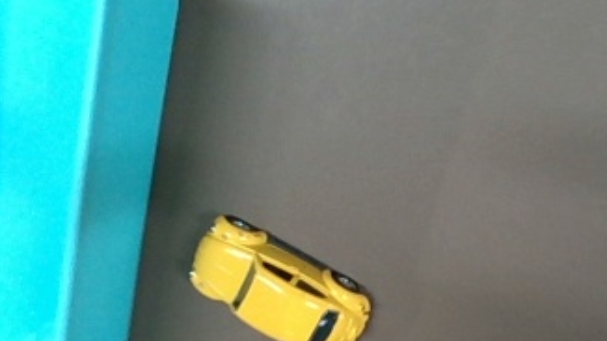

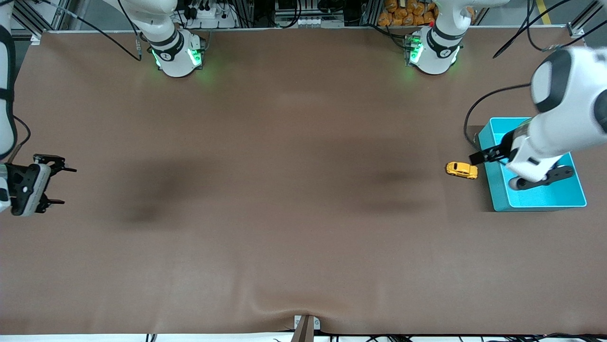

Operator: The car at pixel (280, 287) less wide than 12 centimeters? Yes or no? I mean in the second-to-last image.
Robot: yes
